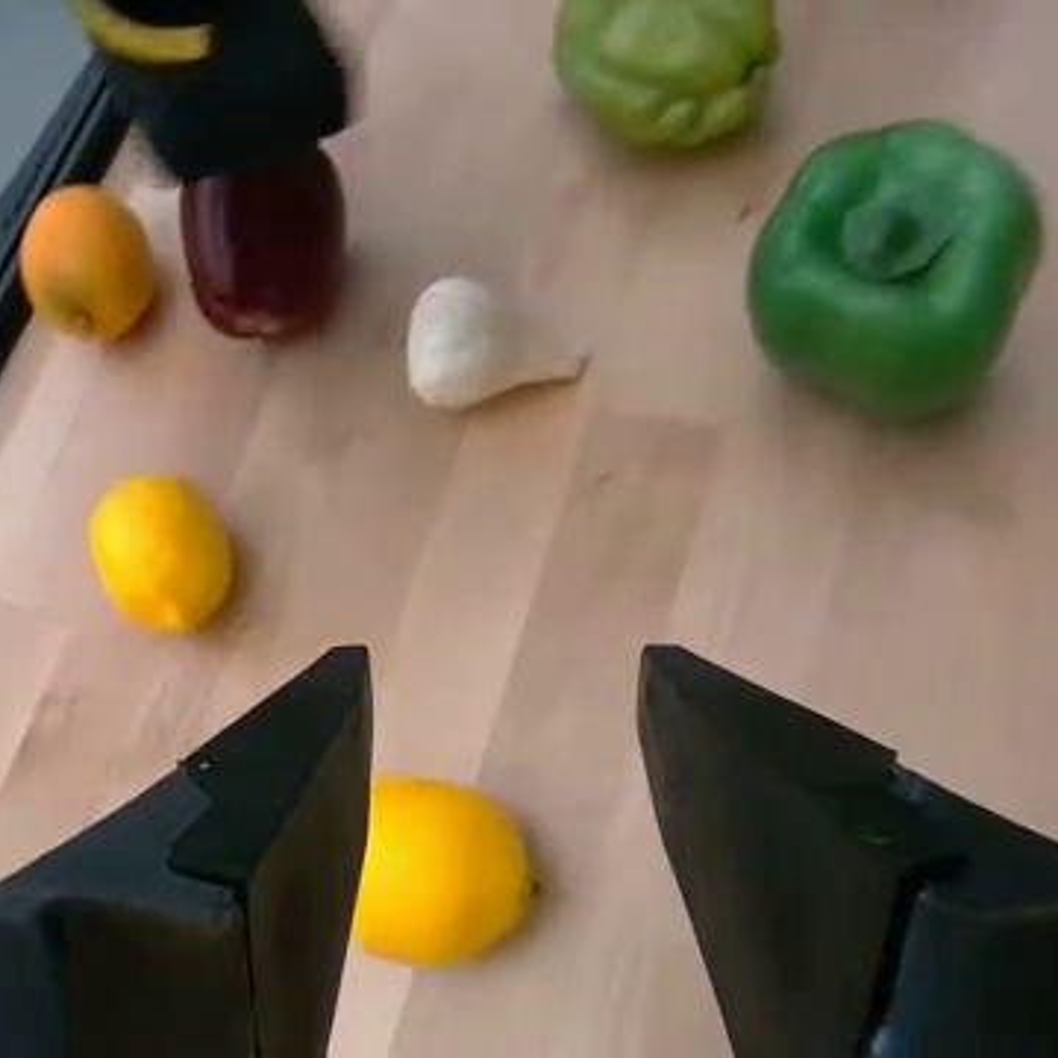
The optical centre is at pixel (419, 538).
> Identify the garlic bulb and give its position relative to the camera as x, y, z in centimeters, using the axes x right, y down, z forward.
(2.2, -6.7, 34.6)
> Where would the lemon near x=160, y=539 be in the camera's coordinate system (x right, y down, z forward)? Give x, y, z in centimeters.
(-9.5, 0.0, 34.9)
